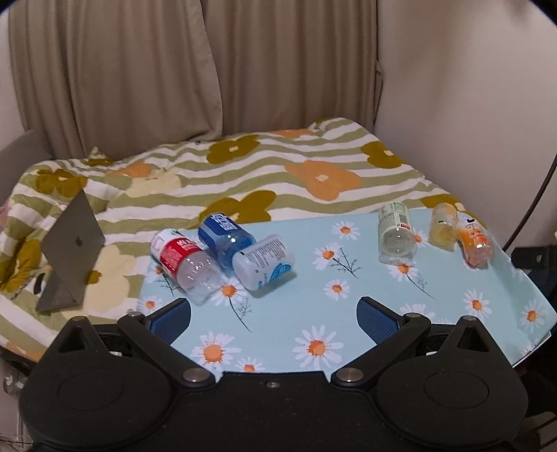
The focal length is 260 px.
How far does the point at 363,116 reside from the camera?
53.59 inches

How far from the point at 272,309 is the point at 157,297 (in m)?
0.17

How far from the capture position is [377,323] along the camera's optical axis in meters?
0.12

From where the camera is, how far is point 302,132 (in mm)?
1303

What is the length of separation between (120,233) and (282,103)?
3.600 ft

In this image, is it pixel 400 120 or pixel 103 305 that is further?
pixel 400 120

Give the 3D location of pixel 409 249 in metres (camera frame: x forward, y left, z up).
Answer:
(0.384, -0.224, -0.014)

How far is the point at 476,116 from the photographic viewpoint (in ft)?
2.21

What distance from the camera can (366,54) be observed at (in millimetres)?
1097

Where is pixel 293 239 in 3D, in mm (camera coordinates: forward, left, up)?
(447, -36, 4)

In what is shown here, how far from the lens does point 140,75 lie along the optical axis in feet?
3.30

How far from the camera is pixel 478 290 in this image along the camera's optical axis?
1.117 ft

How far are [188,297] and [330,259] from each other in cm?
22.7

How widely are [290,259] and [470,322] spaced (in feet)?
0.94

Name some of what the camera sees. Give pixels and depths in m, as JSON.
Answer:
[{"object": "striped flower quilt", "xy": [243, 166], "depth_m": 0.991}, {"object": "daisy-print table", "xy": [347, 313], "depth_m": 0.335}, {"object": "grey laptop", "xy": [71, 248], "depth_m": 0.531}]

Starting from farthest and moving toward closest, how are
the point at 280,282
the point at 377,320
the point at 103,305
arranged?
the point at 103,305, the point at 280,282, the point at 377,320

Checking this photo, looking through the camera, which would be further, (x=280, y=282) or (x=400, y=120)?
(x=400, y=120)

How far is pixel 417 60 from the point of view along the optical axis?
84.4 centimetres
